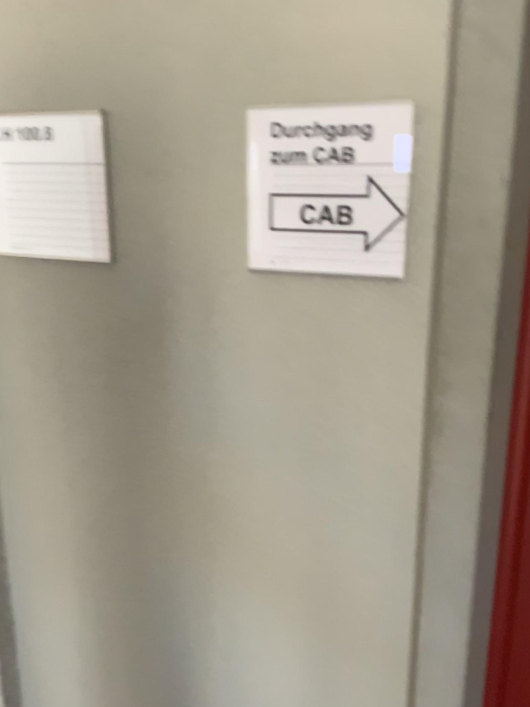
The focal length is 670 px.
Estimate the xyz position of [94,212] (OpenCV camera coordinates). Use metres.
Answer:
(-0.25, -0.21, 0.98)

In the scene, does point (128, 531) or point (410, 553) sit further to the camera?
point (128, 531)

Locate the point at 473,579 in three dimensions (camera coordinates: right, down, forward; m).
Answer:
(0.28, 0.30, 0.89)

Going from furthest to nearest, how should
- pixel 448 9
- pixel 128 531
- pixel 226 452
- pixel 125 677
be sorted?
pixel 125 677, pixel 128 531, pixel 226 452, pixel 448 9

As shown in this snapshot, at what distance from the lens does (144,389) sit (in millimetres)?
1028

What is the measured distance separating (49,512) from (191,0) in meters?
0.84

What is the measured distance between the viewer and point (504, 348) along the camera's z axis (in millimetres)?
830

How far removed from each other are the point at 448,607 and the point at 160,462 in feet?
1.54

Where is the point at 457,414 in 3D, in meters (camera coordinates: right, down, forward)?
(0.24, 0.08, 0.82)

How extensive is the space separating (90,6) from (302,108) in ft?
1.12

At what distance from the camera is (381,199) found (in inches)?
32.6

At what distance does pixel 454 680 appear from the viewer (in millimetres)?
916

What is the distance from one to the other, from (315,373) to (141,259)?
0.31 metres

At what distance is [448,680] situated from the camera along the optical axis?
91 centimetres

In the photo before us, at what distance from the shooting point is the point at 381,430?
2.96 ft

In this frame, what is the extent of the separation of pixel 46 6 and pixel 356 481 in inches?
31.4

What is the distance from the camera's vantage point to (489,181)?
2.45 feet

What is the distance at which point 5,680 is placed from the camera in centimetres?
129

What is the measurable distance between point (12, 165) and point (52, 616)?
31.4 inches

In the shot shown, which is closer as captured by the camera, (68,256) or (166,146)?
(166,146)

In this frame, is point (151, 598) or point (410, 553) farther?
point (151, 598)

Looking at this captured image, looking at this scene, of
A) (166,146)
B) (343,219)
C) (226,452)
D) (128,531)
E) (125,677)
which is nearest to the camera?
(343,219)

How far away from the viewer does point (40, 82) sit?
3.19ft
